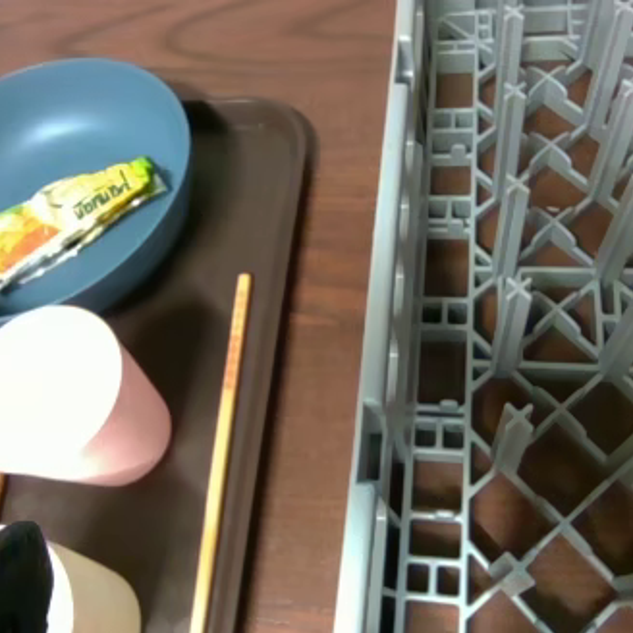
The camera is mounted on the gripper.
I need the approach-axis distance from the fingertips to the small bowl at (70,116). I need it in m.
0.379 m
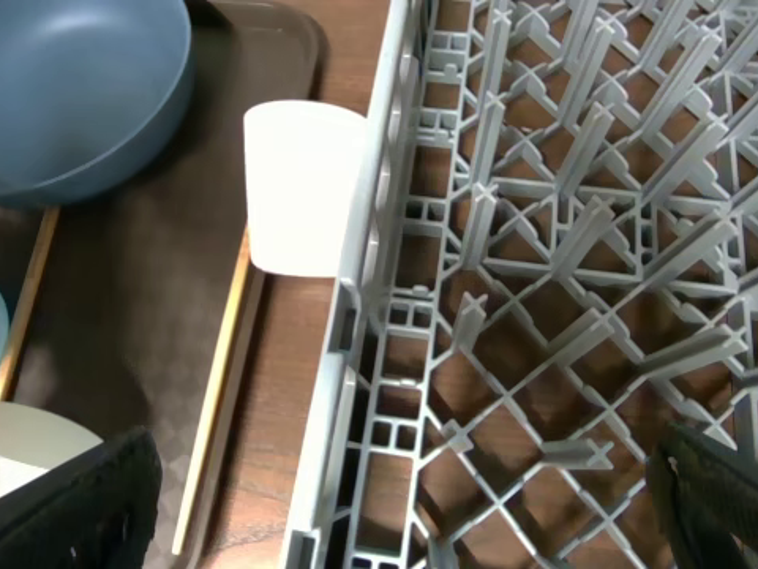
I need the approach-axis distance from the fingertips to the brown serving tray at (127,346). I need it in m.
0.193 m
